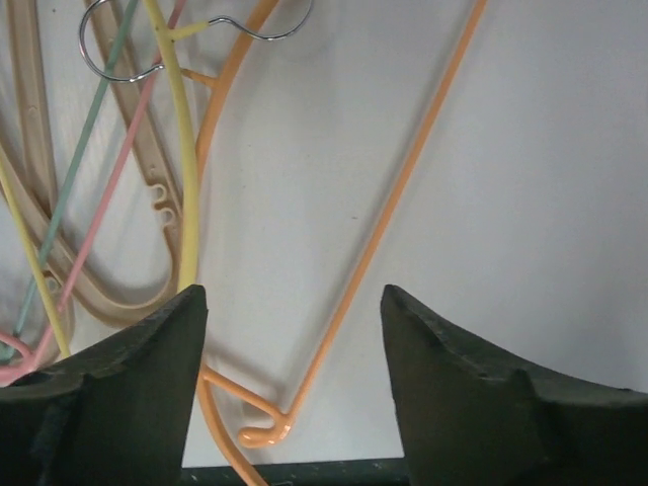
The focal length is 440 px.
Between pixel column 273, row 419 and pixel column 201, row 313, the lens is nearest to pixel column 201, row 313.
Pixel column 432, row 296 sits 24.4 cm from the camera.
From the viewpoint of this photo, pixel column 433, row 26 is 23.8 cm away.
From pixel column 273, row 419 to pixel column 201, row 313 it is 14.0 cm.
